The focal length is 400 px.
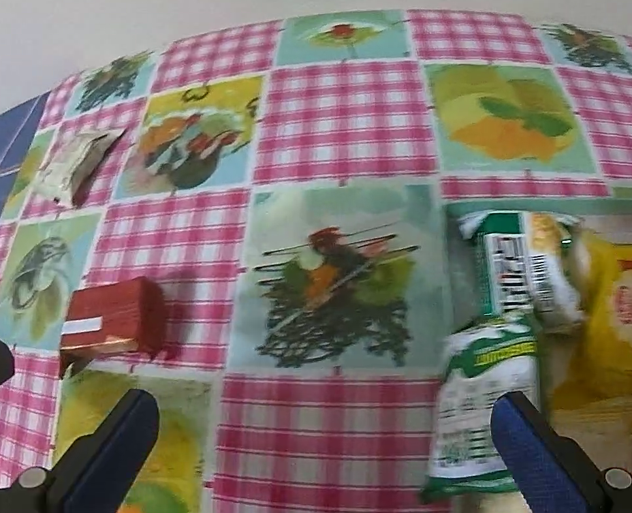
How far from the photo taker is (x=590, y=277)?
17.2 cm

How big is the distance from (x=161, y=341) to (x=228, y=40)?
0.965 feet

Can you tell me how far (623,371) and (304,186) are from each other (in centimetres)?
21.3

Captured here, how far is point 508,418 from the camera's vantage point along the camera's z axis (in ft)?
0.31

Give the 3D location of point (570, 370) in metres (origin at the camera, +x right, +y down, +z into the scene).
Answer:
(0.123, 0.054, 0.160)

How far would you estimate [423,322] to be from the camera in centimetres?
20.4

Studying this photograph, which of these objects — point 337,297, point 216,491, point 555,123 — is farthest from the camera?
point 555,123

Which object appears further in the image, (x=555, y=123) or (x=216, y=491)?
(x=555, y=123)

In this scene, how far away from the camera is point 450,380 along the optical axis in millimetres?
142

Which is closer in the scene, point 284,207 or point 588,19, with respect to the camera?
point 284,207

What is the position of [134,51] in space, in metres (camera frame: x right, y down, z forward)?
(-0.212, -0.242, 0.393)

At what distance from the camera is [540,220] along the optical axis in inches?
7.25

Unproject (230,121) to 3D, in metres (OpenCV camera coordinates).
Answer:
(-0.068, -0.107, 0.302)

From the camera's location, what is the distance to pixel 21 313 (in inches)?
10.18

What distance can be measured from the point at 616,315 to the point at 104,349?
27.0 centimetres

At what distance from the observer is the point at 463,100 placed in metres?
0.27

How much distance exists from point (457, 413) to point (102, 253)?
258mm

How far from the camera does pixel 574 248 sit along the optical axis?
18.4 cm

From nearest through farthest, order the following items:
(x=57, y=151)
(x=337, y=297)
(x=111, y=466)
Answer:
(x=111, y=466), (x=337, y=297), (x=57, y=151)

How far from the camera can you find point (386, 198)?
0.25 m

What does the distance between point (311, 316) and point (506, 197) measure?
0.467ft

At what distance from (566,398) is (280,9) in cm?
40.6

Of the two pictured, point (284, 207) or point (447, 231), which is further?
point (284, 207)
